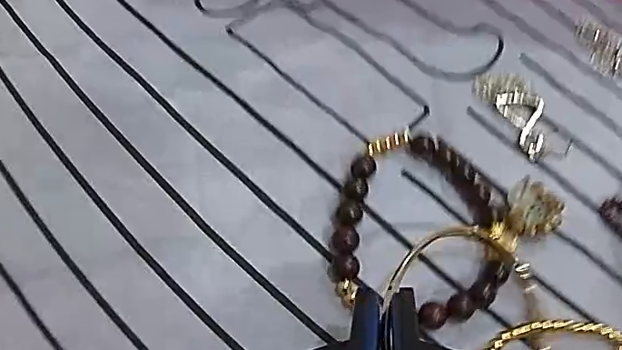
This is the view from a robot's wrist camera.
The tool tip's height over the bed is 20 millimetres.
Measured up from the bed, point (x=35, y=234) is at 0 millimetres.
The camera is 146 millimetres above the bed.
